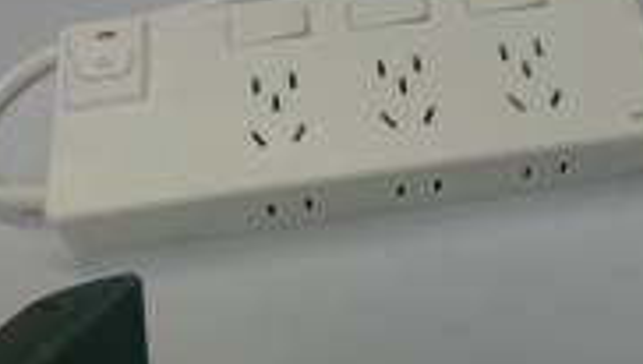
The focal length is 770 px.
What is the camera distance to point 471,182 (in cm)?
25.8

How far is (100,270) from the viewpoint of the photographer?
0.889 feet

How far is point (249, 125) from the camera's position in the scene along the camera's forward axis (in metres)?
0.267

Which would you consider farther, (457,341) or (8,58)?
(8,58)

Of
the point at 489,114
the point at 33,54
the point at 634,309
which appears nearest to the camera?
the point at 634,309

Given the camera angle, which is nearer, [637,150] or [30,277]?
[637,150]

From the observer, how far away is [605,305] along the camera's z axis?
239 mm

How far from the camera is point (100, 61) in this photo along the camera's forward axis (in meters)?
0.287

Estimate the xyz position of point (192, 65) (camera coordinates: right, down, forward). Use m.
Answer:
(-0.044, -0.040, 0.285)

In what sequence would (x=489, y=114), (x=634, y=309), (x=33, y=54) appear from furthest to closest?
(x=33, y=54) → (x=489, y=114) → (x=634, y=309)

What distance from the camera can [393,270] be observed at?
0.256 meters

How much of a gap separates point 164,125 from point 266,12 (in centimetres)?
5.9

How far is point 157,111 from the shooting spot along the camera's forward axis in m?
0.275

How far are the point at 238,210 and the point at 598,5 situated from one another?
5.93 inches

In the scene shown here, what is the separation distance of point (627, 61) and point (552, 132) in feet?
0.138

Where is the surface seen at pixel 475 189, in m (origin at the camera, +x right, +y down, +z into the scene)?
(0.053, 0.002, 0.261)

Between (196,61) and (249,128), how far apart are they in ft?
0.121

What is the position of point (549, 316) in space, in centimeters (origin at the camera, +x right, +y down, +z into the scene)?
(7.4, 4.3, 23.9)

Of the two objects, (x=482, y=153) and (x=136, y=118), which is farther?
(x=136, y=118)

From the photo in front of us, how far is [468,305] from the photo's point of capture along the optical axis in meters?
0.245

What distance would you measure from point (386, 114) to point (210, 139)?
5.9 cm

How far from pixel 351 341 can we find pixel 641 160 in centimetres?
11.8

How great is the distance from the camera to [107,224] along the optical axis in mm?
259
